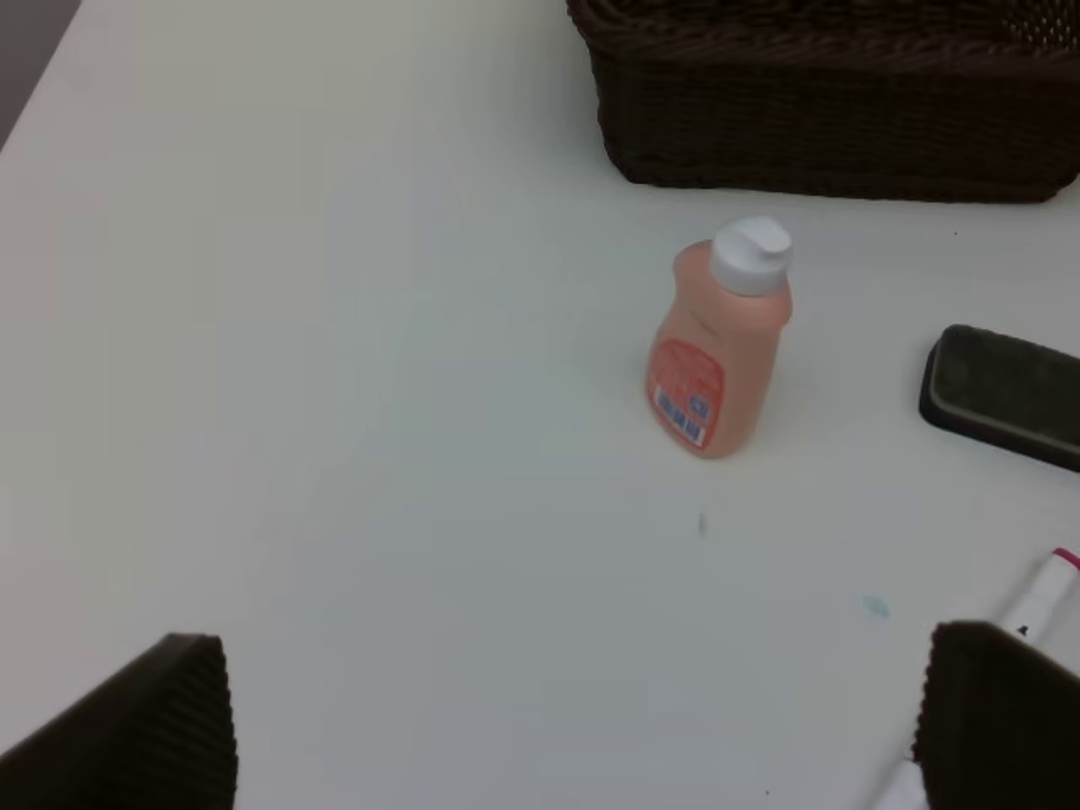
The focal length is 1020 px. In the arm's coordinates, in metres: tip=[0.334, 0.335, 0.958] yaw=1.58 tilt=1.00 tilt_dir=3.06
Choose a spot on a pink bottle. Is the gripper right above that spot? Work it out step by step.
Pink bottle: at (721, 348)
Going straight down, the gripper lands: below the picture
Error right in the picture: about 0.084 m
Error up in the picture: about 0.178 m
Picture right, in the arm's axes = (cos(yaw), sin(yaw)) = (cos(1.58), sin(1.58)) = (-0.009, 1.000)
Picture up, in the arm's axes = (-sin(yaw), cos(yaw)) = (-1.000, -0.009)
Move = error right * picture right + error up * picture up = 0.084 * (-0.009, 1.000) + 0.178 * (-1.000, -0.009) = (-0.179, 0.082) m
Goal = tip + move = (0.334, 0.335) + (-0.179, 0.082) = (0.155, 0.417) m
Distance to move = sqrt((-0.179)^2 + 0.082^2) = 0.197 m
Lined up (within 0.02 m)? 0.197 >= 0.02, so no
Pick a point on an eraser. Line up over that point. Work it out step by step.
Eraser: at (1003, 390)
Going straight down, the gripper lands: below the picture
Error right in the picture: about 0.222 m
Error up in the picture: about 0.205 m
Picture right, in the arm's axes = (cos(yaw), sin(yaw)) = (cos(1.58), sin(1.58)) = (-0.009, 1.000)
Picture up, in the arm's axes = (-sin(yaw), cos(yaw)) = (-1.000, -0.009)
Move = error right * picture right + error up * picture up = 0.222 * (-0.009, 1.000) + 0.205 * (-1.000, -0.009) = (-0.207, 0.220) m
Goal = tip + move = (0.334, 0.335) + (-0.207, 0.220) = (0.127, 0.555) m
Distance to move = sqrt((-0.207)^2 + 0.220^2) = 0.302 m
Lined up before moving (within 0.02 m)? 0.302 >= 0.02, so no
